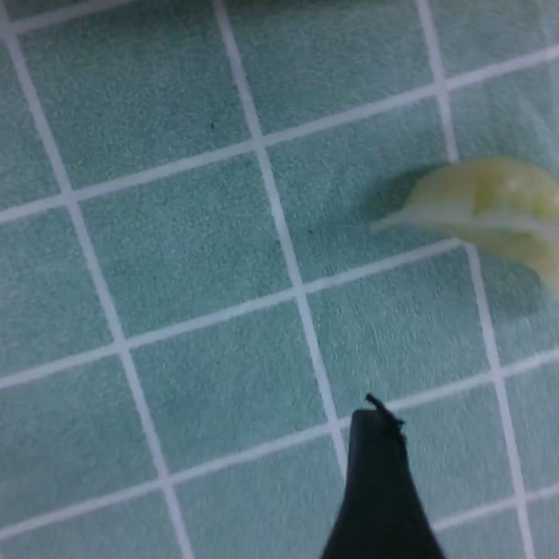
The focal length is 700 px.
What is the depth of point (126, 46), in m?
0.17
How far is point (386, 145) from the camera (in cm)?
18.3
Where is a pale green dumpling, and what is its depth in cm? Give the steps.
Position in the image: (488, 200)
Edges: (486, 251), (525, 162)
Span in the image = √((525 - 486)² + (251 - 162)²) = 97 px
Real span ≈ 2.5 cm
Distance = focal length · real span / span in the image = 700 · 2.5 / 97 = 18.0 cm
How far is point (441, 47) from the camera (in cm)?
18.1
